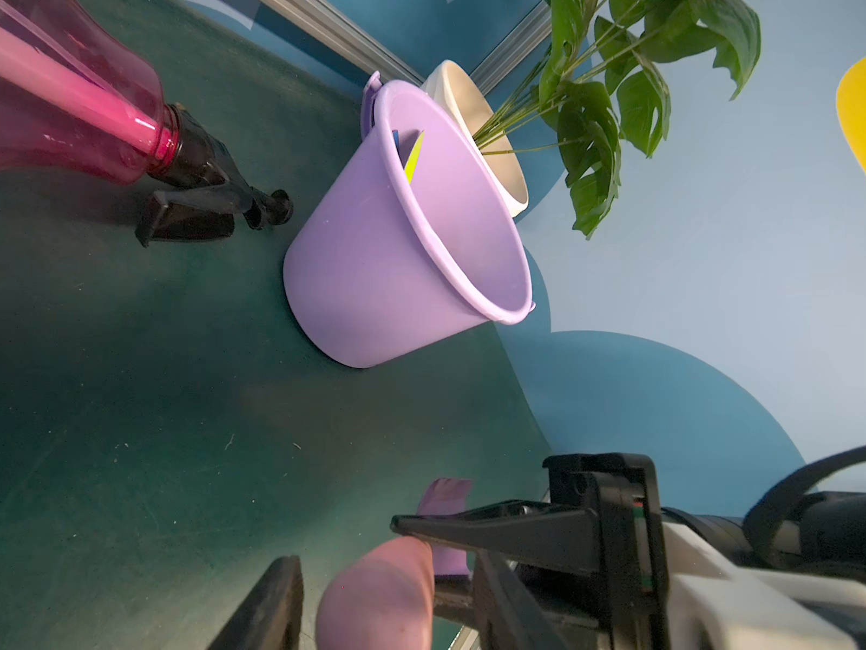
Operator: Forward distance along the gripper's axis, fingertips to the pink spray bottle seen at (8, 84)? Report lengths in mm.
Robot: about 147 millimeters
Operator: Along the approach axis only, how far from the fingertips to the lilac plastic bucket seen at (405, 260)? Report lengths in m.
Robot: about 0.195 meters
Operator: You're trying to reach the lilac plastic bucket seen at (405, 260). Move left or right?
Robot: right
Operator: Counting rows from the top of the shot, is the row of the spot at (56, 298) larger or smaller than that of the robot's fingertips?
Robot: smaller
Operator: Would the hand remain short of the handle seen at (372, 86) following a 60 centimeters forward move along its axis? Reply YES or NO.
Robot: NO
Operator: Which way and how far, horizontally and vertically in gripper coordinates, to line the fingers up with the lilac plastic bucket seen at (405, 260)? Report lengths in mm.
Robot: right by 11 millimeters, up by 26 millimeters
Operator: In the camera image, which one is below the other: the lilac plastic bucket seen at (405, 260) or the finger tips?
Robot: the finger tips
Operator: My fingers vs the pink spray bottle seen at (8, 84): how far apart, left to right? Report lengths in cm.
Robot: left by 18.1 centimeters
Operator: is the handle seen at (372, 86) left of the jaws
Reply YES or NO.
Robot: YES
